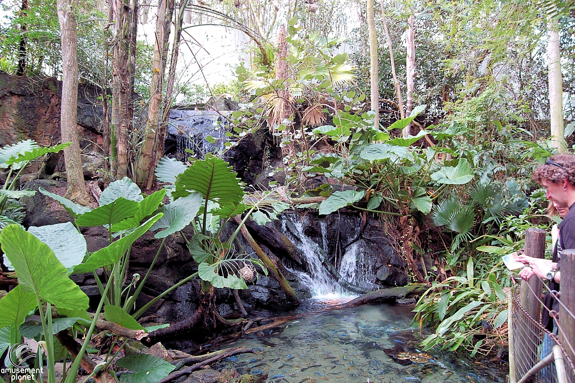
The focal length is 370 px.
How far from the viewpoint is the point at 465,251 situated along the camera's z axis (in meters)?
4.69

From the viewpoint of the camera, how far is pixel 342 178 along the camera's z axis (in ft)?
17.4

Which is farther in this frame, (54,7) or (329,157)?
(54,7)

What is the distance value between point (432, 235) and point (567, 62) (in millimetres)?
5160

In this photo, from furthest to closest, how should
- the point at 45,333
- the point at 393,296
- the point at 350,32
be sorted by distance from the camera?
the point at 350,32, the point at 393,296, the point at 45,333

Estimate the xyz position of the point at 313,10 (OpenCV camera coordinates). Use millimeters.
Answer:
(702, -4950, 10125)

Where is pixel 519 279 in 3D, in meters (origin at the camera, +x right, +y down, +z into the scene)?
(1.36, 0.52, 2.16)

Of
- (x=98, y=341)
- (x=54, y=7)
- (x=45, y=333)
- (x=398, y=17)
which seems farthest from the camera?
(x=398, y=17)

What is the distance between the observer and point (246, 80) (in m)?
6.30

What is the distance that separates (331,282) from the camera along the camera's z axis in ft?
19.6

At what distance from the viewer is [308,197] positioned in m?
5.80

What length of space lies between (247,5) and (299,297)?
6.72 m

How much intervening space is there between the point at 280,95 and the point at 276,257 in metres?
2.54

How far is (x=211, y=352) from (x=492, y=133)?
4551 mm

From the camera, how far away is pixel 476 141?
5.14 m

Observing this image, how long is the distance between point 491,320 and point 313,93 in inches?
183

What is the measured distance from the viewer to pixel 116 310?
6.07ft

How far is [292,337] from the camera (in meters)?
3.84

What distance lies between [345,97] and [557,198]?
3705mm

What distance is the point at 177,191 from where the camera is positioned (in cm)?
290

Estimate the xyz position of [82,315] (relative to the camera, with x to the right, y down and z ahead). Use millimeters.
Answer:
(-1000, 602, 1796)

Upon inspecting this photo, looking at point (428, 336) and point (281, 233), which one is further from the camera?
point (281, 233)

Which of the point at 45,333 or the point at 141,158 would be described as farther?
the point at 141,158
